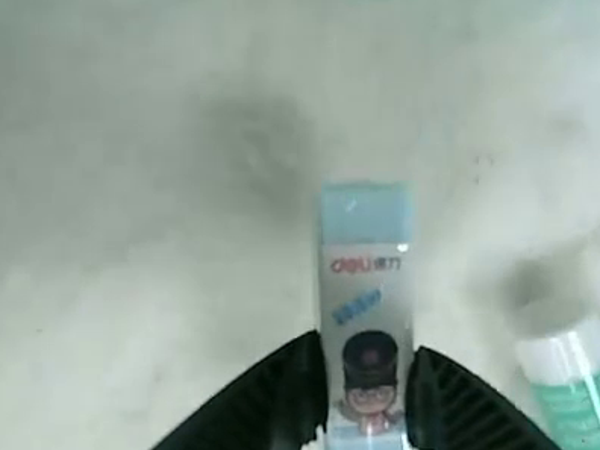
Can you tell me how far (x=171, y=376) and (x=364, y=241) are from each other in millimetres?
63

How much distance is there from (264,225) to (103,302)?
0.130 ft

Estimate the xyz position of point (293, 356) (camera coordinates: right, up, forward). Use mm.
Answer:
(-1, -25, 127)

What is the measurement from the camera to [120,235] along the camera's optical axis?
0.16 m

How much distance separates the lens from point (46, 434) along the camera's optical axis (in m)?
0.16

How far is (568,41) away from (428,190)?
0.155 feet

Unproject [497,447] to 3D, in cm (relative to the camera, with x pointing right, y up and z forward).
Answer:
(3.0, -3.4, 10.1)

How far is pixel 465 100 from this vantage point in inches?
6.18

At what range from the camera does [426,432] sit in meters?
0.12

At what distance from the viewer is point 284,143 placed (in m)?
0.16

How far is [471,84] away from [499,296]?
5.2 cm

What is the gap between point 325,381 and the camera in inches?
5.07

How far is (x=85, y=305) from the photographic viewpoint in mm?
159

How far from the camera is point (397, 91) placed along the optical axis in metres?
0.15

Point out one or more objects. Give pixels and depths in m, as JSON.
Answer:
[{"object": "eraser", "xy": [365, 267], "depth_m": 0.129}]
